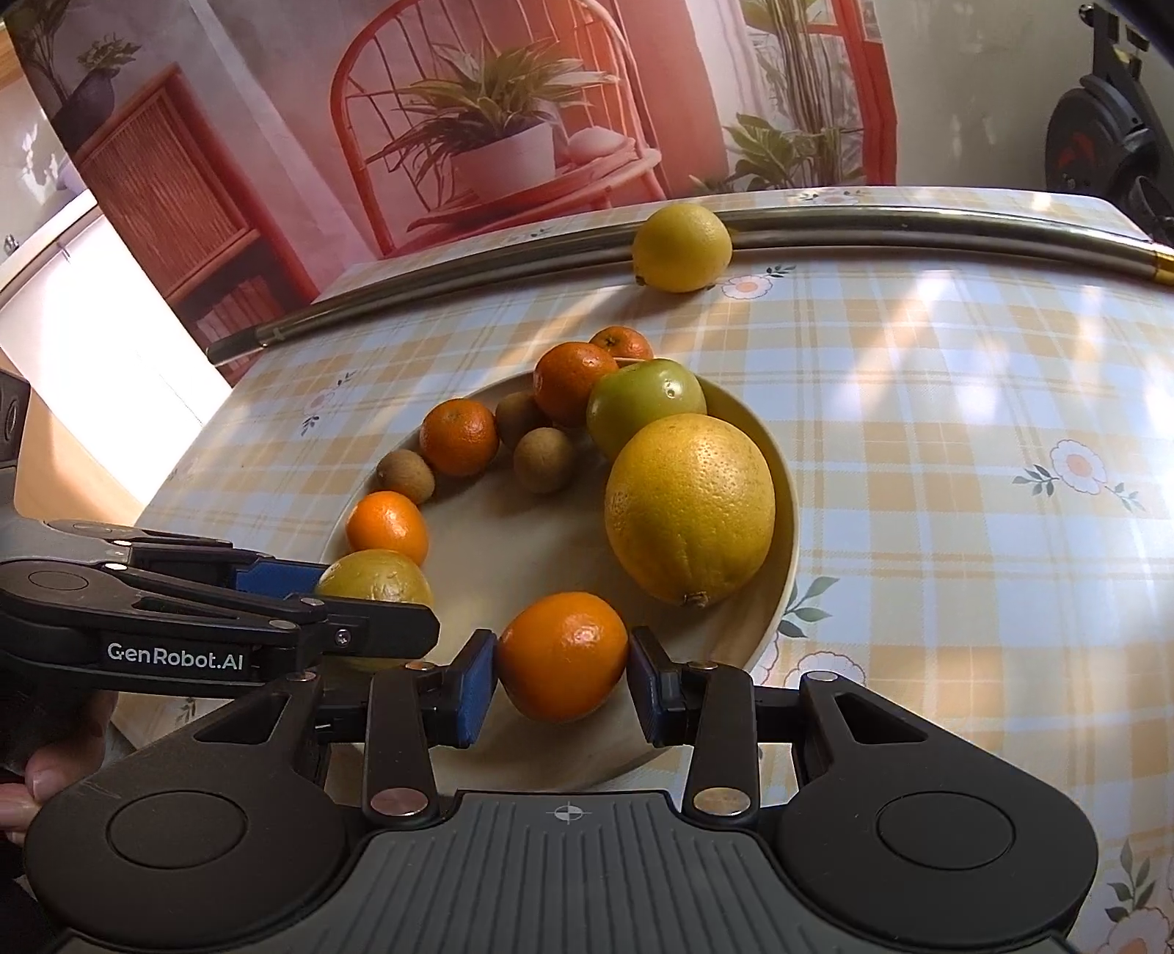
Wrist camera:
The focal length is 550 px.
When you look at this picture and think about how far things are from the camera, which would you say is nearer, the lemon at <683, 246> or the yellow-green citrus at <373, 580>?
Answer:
yellow-green citrus
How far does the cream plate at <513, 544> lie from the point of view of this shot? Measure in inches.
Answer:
8.8
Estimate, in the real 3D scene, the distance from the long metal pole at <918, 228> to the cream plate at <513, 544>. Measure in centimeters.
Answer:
31.3
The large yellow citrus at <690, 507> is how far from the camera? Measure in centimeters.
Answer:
15.0
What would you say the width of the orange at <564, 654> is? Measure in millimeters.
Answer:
34
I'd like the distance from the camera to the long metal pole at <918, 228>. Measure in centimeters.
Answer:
25.7
